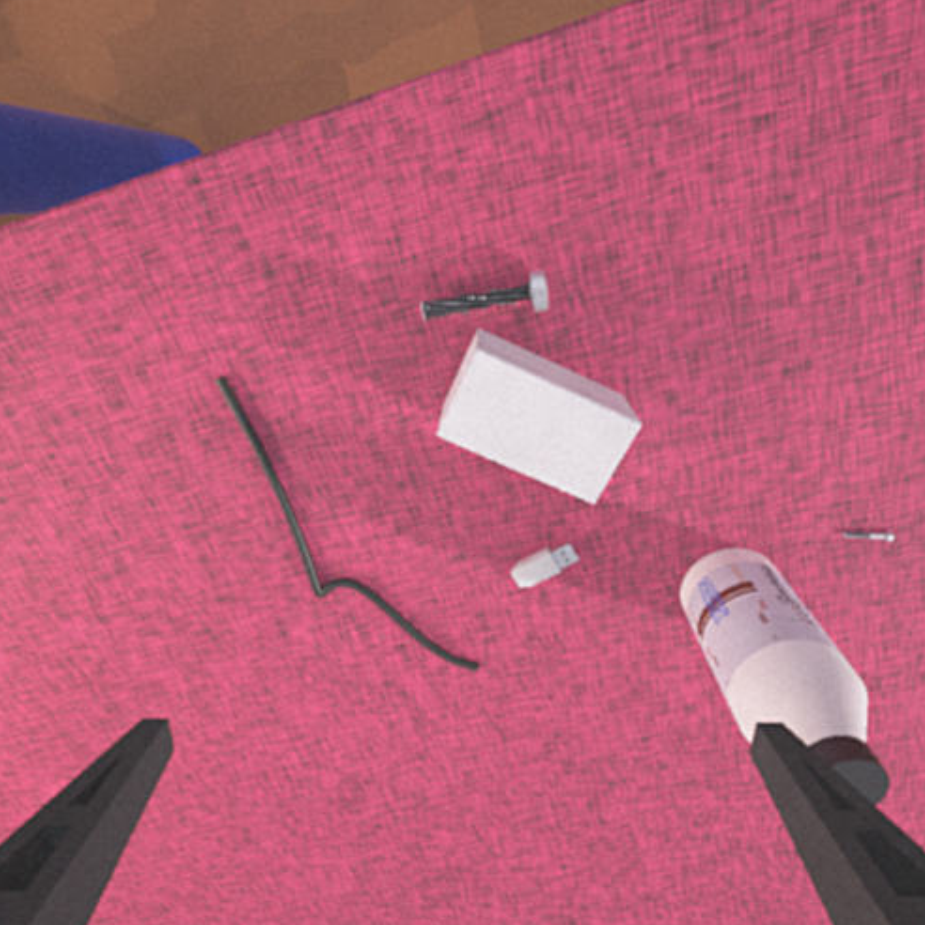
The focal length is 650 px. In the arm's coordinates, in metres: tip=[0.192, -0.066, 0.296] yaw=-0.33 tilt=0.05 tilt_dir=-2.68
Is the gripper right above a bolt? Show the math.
Bolt: pixel (491, 299)
Spot straight below the gripper: (481, 354)
Offset right in the image ~ 0.003 m
Offset up in the image ~ 0.018 m
Image right, in the arm's axes = (cos(yaw), sin(yaw)) = (cos(-0.33), sin(-0.33)) = (0.946, -0.324)
Image up, in the arm's axes = (-sin(yaw), cos(yaw)) = (0.324, 0.946)
Move = offset right * image right + offset up * image up = 0.003 * (0.946, -0.324) + 0.018 * (0.324, 0.946) = (0.009, 0.016) m
Goal = tip + move = (0.192, -0.066) + (0.009, 0.016) = (0.201, -0.050) m
Distance to move = sqrt(0.009**2 + 0.016**2) = 0.018 m
Lined up (within 0.02 m)? 0.018 < 0.02, so yes
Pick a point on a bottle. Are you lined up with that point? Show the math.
Bottle: pixel (781, 662)
Spot straight below the gripper: (481, 354)
Offset right in the image ~ 0.133 m
Offset up in the image ~ -0.123 m
Image right, in the arm's axes = (cos(yaw), sin(yaw)) = (cos(-0.33), sin(-0.33)) = (0.946, -0.324)
Image up, in the arm's axes = (-sin(yaw), cos(yaw)) = (0.324, 0.946)
Move = offset right * image right + offset up * image up = 0.133 * (0.946, -0.324) + (-0.123) * (0.324, 0.946) = (0.086, -0.159) m
Goal = tip + move = (0.192, -0.066) + (0.086, -0.159) = (0.278, -0.225) m
Distance to move = sqrt(0.086**2 + (-0.159)**2) = 0.181 m
Lined up (within 0.02 m)? 0.181 >= 0.02, so no
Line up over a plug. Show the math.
Plug: pixel (544, 564)
Spot straight below the gripper: (481, 354)
Offset right in the image ~ 0.037 m
Offset up in the image ~ -0.129 m
Image right, in the arm's axes = (cos(yaw), sin(yaw)) = (cos(-0.33), sin(-0.33)) = (0.946, -0.324)
Image up, in the arm's axes = (-sin(yaw), cos(yaw)) = (0.324, 0.946)
Move = offset right * image right + offset up * image up = 0.037 * (0.946, -0.324) + (-0.129) * (0.324, 0.946) = (-0.007, -0.134) m
Goal = tip + move = (0.192, -0.066) + (-0.007, -0.134) = (0.185, -0.200) m
Distance to move = sqrt((-0.007)**2 + (-0.134)**2) = 0.134 m
Lined up already (within 0.02 m)? 0.134 >= 0.02, so no
